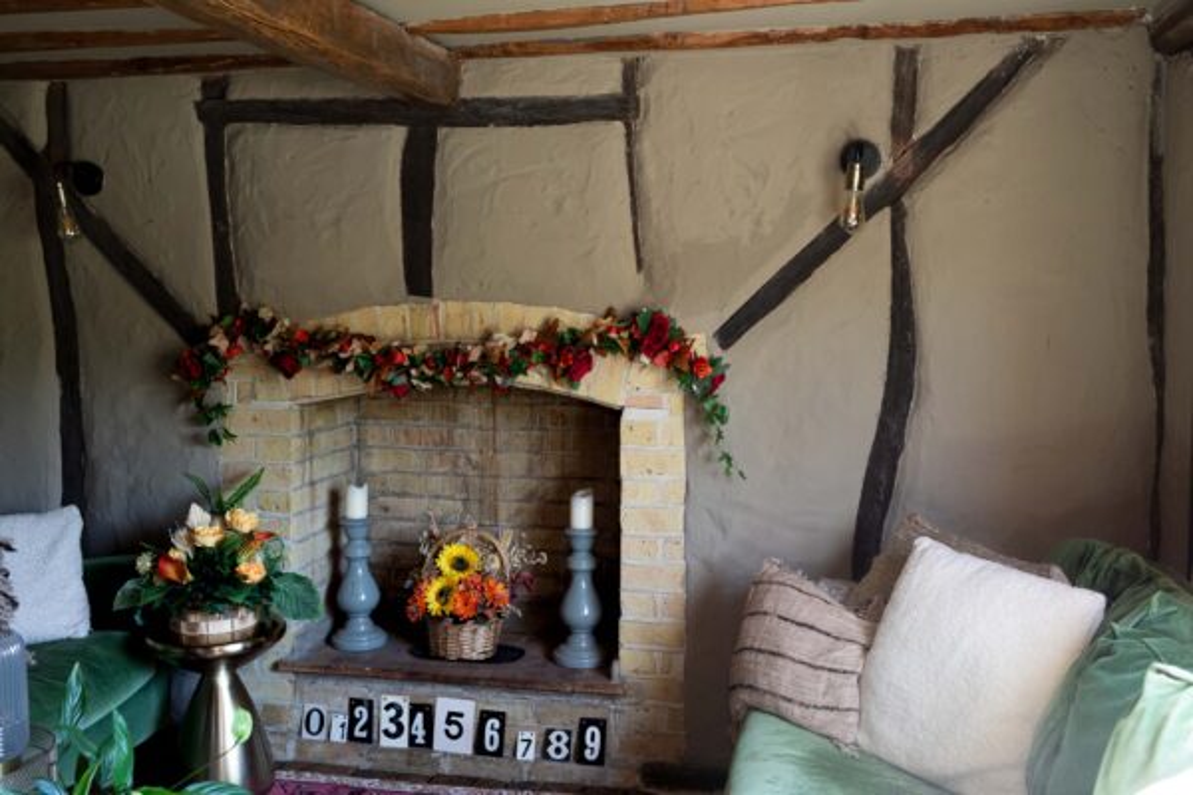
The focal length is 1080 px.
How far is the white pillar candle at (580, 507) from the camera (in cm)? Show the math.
Opposite edges: (582, 489), (581, 530)
Actual size ≈ 13.1 cm
Apparent size = √((582 - 581)² + (530 - 489)²) = 41 px
Distance = focal length × actual size / apparent size = 1080 × 13.1 / 41 = 345.1 cm
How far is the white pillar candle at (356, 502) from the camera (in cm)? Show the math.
Opposite edges: (356, 484), (356, 519)
Actual size ≈ 11.7 cm
Apparent size = 519 - 484 = 35 px
Distance = focal length × actual size / apparent size = 1080 × 11.7 / 35 = 361.0 cm
